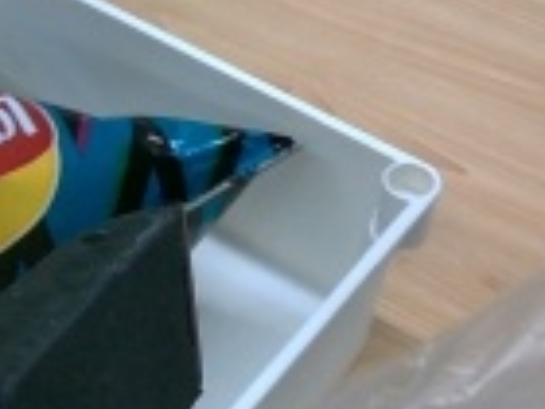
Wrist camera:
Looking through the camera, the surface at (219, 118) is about 0.321 meters away.
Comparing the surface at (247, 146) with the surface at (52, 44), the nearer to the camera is the surface at (247, 146).
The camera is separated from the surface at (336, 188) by 0.304 meters.
